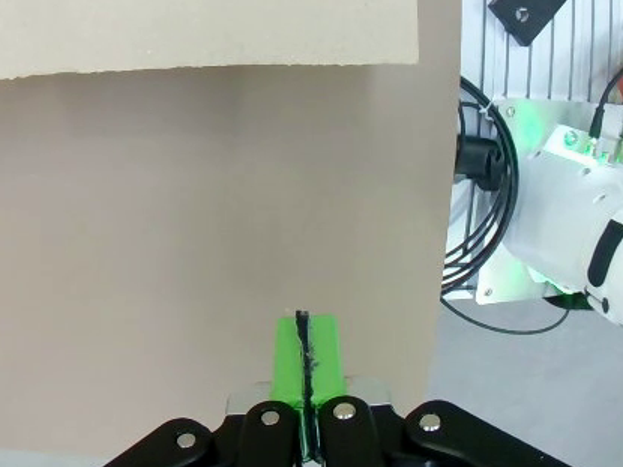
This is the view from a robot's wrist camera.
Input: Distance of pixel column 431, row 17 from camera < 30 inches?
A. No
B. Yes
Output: B
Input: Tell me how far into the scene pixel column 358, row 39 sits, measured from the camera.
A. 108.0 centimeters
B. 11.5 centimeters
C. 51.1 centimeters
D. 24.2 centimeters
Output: D
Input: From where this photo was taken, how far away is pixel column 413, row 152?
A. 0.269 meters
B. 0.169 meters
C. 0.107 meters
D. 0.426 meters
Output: D
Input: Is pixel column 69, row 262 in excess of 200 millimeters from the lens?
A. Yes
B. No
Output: A
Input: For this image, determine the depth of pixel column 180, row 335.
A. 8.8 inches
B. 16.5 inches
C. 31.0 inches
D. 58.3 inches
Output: B
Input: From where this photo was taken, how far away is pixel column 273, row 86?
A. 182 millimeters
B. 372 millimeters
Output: B
